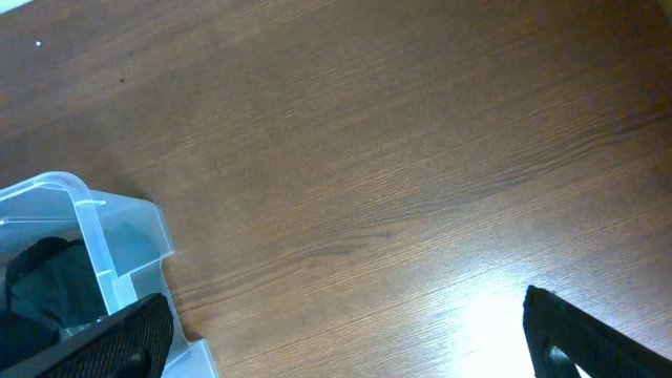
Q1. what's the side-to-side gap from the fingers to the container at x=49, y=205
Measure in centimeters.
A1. Left 26 cm.

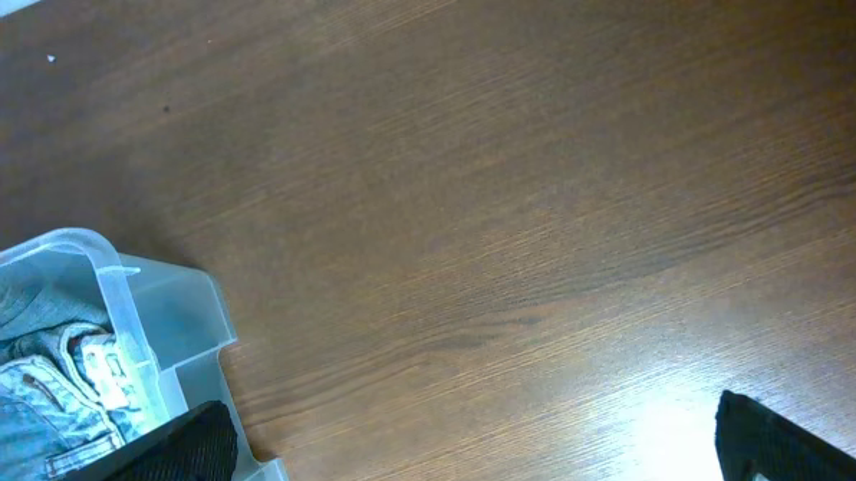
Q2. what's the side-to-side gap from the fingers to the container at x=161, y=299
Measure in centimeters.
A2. Left 19 cm.

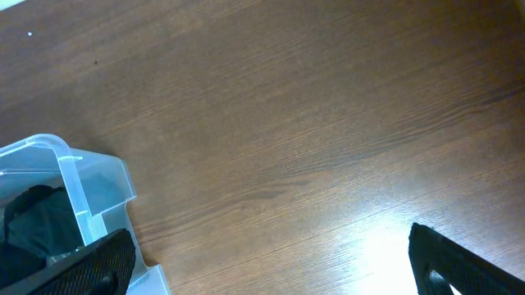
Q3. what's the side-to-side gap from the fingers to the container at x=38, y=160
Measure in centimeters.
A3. Left 26 cm.

